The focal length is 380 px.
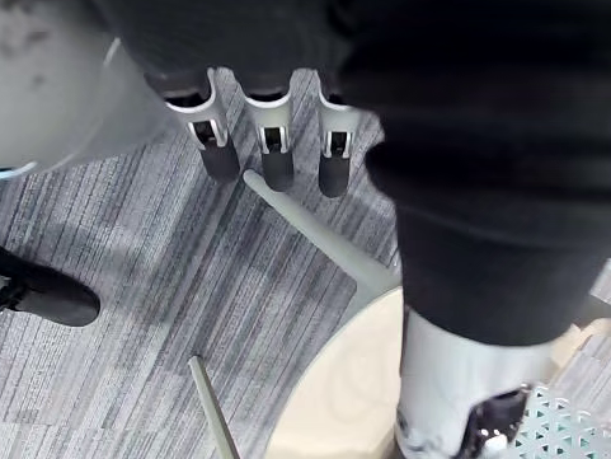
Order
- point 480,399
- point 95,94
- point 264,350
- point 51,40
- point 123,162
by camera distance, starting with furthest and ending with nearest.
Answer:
point 264,350
point 123,162
point 95,94
point 51,40
point 480,399

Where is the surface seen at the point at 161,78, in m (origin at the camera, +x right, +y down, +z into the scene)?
(-0.029, -0.030, 0.082)

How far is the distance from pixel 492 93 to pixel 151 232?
24.27 inches

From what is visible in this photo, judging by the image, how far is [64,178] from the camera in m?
0.539

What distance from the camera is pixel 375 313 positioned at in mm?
267

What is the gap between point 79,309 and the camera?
56.0 cm

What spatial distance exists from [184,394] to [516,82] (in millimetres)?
780

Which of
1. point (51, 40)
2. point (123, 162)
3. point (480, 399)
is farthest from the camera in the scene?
point (123, 162)

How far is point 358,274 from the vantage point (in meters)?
0.326

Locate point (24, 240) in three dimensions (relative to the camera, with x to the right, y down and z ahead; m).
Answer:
(-0.389, 0.017, 0.541)

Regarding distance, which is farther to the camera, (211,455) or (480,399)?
(211,455)

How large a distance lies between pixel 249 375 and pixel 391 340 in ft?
1.795

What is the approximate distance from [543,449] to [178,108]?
314 mm

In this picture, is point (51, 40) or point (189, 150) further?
point (189, 150)

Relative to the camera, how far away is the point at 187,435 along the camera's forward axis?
730mm

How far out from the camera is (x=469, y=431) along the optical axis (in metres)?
0.076

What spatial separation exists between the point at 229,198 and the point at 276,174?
0.468m

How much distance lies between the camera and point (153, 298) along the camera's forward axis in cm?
63.3

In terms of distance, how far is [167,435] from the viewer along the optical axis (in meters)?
0.713

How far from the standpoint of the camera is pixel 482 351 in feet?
0.222

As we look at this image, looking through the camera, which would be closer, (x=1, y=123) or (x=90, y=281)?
(x=1, y=123)

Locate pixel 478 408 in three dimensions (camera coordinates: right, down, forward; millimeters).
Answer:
(35, 36, 74)

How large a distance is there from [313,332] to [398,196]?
74.0 centimetres
